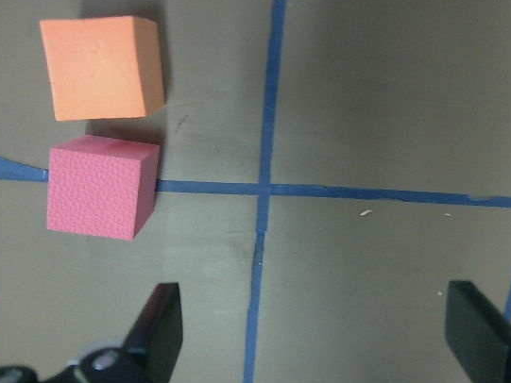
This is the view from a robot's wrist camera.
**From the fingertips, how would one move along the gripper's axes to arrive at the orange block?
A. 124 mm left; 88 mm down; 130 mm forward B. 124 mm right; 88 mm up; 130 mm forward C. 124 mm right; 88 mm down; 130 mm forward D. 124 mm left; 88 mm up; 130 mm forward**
D.

